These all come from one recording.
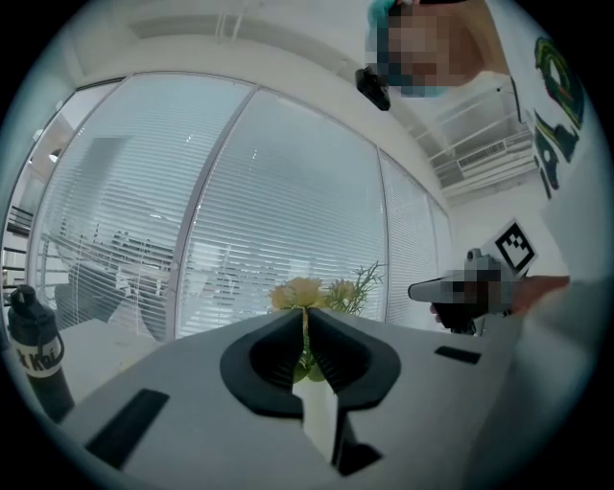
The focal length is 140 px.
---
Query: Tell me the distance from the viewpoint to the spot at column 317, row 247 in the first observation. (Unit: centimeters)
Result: 65.6 centimeters, roughly.
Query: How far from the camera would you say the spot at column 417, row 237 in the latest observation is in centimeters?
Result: 115.1 centimeters or so.
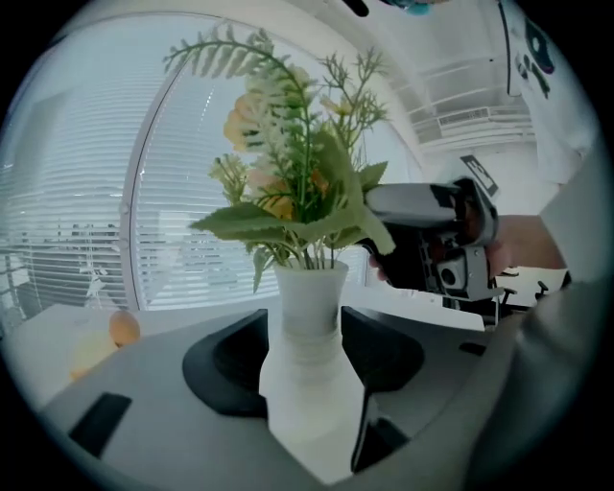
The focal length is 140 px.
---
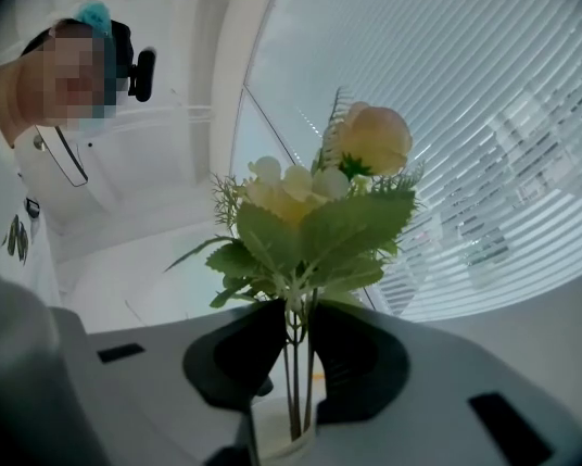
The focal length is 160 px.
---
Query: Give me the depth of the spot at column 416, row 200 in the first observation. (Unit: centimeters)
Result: That's 127.7 centimeters.
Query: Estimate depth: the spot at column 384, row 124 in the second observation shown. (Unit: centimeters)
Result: 108.1 centimeters.
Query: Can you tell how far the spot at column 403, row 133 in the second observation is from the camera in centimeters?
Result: Roughly 142.9 centimeters.
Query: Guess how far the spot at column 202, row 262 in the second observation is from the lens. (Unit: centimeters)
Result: It's about 38.4 centimeters away.
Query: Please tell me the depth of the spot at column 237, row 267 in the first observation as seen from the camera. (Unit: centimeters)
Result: It's about 49.7 centimeters away.
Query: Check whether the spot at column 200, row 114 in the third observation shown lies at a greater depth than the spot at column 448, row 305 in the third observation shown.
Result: yes
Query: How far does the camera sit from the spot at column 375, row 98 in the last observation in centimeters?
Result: 29.6 centimeters from the camera.
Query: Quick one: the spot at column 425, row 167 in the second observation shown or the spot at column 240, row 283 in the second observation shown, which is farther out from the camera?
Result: It would be the spot at column 425, row 167 in the second observation shown.
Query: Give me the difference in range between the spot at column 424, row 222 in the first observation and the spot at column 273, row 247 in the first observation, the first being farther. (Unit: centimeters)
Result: About 72.7 centimeters further away.
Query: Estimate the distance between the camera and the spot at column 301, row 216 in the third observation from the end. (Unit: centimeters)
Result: The camera is 63.8 centimeters from the spot at column 301, row 216 in the third observation from the end.
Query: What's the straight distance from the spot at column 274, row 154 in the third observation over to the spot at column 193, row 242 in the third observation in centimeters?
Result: About 211.4 centimeters.
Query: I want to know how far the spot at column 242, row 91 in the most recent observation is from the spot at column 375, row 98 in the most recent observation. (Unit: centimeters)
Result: Close to 98.1 centimeters.
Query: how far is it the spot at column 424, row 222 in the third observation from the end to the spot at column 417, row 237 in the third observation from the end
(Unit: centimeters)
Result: My estimate is 32.2 centimeters.
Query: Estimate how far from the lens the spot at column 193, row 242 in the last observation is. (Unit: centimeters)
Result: It's about 229.6 centimeters away.
